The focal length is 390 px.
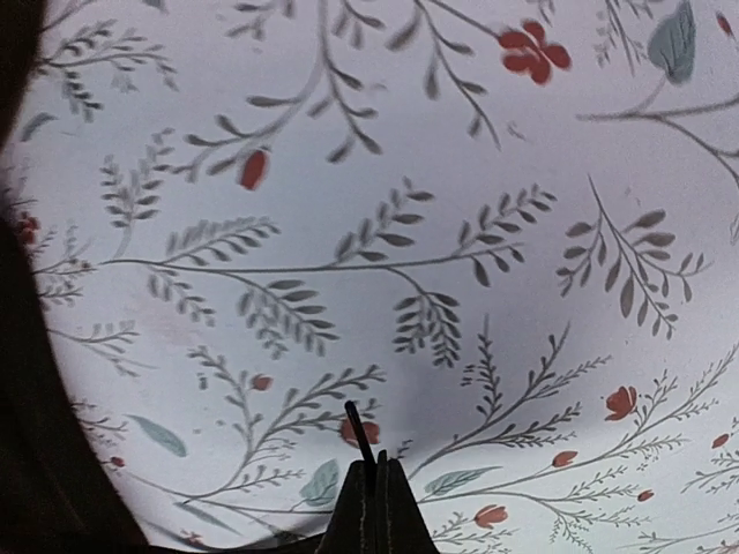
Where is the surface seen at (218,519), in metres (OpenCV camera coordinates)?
(-0.059, 0.095, 0.125)

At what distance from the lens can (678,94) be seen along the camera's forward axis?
81mm

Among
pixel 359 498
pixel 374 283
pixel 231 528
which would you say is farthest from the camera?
pixel 231 528

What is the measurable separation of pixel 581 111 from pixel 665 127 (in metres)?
0.028

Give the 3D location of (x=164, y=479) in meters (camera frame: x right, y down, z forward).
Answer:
(-0.080, 0.079, 0.124)

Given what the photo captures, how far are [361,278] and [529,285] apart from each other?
0.143 feet

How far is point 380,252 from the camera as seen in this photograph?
0.324ft

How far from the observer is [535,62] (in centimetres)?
8.5

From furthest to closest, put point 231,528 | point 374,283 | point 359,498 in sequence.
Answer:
point 231,528 > point 374,283 > point 359,498

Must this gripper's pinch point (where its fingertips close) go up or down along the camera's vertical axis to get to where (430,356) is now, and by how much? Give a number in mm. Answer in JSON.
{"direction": "up", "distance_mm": 31}

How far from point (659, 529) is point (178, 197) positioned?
216 mm

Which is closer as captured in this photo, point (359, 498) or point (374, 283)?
point (359, 498)

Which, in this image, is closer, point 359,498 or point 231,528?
point 359,498

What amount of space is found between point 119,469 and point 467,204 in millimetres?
165

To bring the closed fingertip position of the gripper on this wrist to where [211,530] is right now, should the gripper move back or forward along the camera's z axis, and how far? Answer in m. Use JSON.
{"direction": "forward", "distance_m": 0.033}

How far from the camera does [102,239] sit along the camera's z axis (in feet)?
0.352

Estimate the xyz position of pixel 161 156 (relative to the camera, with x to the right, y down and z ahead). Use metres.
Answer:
(-0.061, -0.034, 0.100)

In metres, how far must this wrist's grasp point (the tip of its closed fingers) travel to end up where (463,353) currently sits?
0.040

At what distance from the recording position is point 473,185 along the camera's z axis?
9.3 centimetres

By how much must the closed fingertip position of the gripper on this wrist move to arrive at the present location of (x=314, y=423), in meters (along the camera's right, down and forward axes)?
(-0.018, -0.008, 0.017)

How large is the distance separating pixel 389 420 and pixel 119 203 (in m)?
0.105

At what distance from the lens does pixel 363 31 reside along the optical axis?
88 mm

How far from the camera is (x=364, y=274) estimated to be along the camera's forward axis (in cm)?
10.0

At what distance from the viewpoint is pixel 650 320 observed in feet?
0.309

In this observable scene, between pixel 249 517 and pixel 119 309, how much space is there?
88 mm

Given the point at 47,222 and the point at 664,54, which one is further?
the point at 47,222

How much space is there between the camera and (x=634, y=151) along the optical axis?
86 mm
